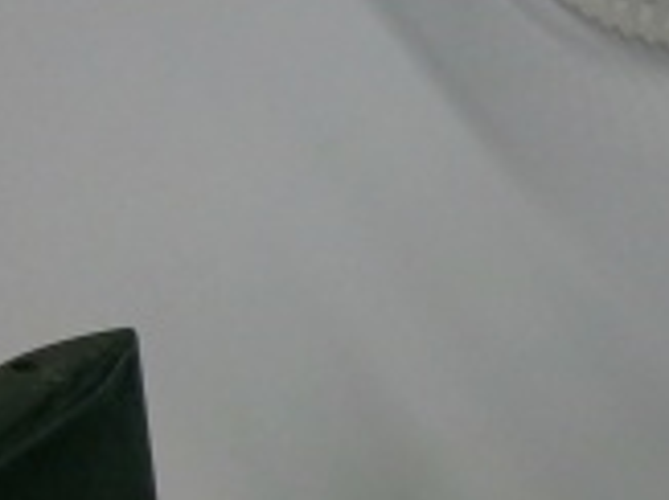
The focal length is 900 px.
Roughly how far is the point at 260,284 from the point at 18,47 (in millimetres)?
97

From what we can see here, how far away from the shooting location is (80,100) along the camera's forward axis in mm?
244

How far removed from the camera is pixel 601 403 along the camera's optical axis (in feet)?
0.624

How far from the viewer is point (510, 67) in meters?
0.239

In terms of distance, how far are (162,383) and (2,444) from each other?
0.448 feet

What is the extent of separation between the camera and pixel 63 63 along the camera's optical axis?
9.88 inches

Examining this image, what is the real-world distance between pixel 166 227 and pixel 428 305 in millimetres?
65

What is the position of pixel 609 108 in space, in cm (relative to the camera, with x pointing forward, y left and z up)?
(23.0, -7.3, 3.8)

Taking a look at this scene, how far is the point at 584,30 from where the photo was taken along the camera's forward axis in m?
0.244

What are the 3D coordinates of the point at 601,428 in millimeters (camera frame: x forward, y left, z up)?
(187, -58, -39)

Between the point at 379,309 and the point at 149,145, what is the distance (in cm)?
7.3

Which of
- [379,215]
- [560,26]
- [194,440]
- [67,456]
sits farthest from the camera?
[560,26]

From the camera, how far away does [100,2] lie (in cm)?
26.1

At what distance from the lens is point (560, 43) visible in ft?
0.796

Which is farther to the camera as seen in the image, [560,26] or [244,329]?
[560,26]

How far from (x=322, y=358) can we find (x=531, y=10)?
0.118 m

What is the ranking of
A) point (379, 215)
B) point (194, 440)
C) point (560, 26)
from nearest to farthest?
point (194, 440) → point (379, 215) → point (560, 26)

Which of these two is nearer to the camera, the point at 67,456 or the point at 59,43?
the point at 67,456

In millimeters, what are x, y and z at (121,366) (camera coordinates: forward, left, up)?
(81, 18, -10)

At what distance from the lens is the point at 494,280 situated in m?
0.208

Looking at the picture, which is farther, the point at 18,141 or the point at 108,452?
the point at 18,141

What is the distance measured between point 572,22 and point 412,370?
11.3 cm

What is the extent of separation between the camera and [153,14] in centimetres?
25.7
